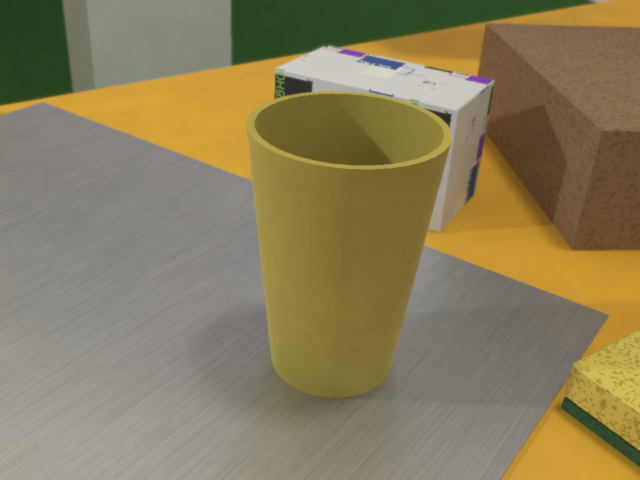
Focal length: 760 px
Question: what depth is the spot at <610, 348> at
Answer in a sentence.
Answer: I'd estimate 0.314 metres.

Question: Tell me if the spot at <70, 222> is nearer to the camera than 0.22 metres. Write 1 for yes and 0 for no.
Answer: 0

Question: Camera-to-cup located at <341, 229> range? Answer in a sentence.
Answer: It's 0.264 metres away.

Question: What's the length of the vector from the cup located at <341, 229> to the spot at <317, 163>? Answer in a sentence.
Answer: I'd say 0.026 metres.

Question: Depth estimate for the spot at <382, 91>, please. Answer in a sentence.
Answer: The depth is 0.424 metres.

Question: what's the real distance the spot at <70, 222> to the spot at <440, 411>
Answer in a sentence.
Answer: They're about 0.238 metres apart.

Question: If I'm looking through this camera, how far away is the spot at <317, 163>? Tell me briefly.
Answer: 0.251 metres from the camera.

